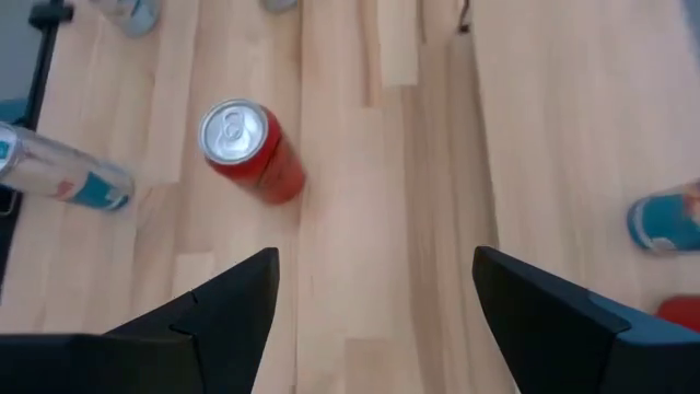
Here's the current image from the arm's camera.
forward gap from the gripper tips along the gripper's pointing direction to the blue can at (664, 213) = 14.4 centimeters.
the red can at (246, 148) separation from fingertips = 18.7 centimeters.
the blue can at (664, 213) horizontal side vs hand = Right.
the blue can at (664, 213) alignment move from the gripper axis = 22.3 centimeters right, 4.6 centimeters down.
